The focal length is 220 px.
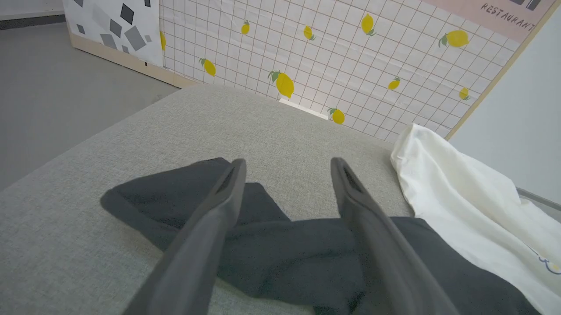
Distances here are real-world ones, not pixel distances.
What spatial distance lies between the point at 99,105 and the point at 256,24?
0.689 metres

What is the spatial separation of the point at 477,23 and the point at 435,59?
14.4cm

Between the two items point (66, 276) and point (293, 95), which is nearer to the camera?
point (66, 276)

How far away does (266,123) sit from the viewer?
1.106 ft

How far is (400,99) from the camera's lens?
31.75 inches

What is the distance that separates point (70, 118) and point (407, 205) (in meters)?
1.038

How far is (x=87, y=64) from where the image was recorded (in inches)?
40.10

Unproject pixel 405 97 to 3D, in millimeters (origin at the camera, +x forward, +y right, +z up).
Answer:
(798, 474, 198)

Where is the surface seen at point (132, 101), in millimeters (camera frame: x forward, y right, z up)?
(898, -616, 206)

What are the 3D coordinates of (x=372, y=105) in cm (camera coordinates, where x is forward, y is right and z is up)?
(84.8, 37.0, 17.6)

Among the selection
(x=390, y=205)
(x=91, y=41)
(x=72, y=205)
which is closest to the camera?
(x=72, y=205)

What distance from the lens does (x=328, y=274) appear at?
16.0 centimetres

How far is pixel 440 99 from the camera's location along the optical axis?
2.525ft

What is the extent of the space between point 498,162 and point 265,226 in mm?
1362

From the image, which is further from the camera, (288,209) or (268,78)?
(268,78)

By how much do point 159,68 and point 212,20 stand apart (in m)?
0.374

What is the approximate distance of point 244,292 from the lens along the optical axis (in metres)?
0.147

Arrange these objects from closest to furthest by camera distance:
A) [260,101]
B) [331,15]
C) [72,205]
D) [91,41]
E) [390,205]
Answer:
[72,205] < [390,205] < [260,101] < [331,15] < [91,41]

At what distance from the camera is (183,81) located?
100.9 centimetres

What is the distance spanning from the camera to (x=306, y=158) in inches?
11.05

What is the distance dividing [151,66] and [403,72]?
108.3 cm

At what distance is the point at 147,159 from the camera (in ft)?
0.752

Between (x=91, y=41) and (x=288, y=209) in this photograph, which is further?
(x=91, y=41)
